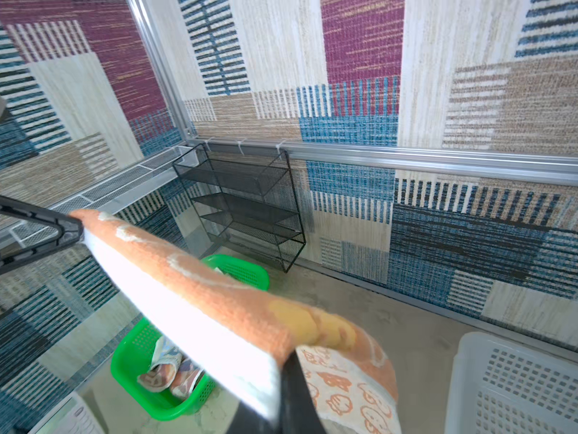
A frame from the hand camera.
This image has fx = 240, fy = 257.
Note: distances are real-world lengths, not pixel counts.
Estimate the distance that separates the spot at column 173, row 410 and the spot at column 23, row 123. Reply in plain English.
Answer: Approximately 0.637 m.
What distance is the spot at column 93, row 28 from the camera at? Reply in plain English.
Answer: The camera is 0.556 m from the spot at column 93, row 28.
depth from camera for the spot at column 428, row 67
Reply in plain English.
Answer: Somewhere near 0.409 m.
